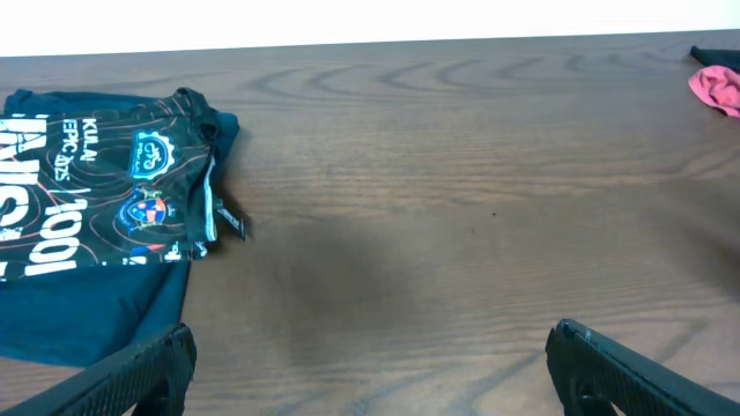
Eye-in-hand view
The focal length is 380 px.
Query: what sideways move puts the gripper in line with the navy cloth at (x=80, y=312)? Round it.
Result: Estimate: 9 in to the left.
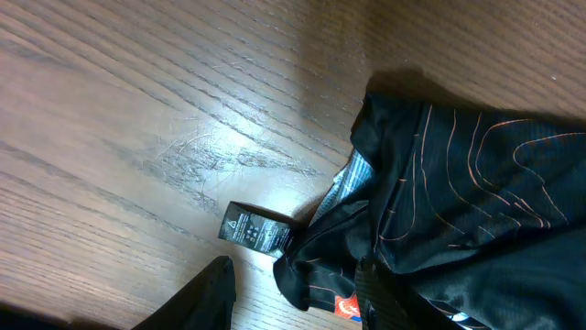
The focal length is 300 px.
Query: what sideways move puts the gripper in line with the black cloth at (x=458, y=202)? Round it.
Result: Estimate: 4 in to the right.
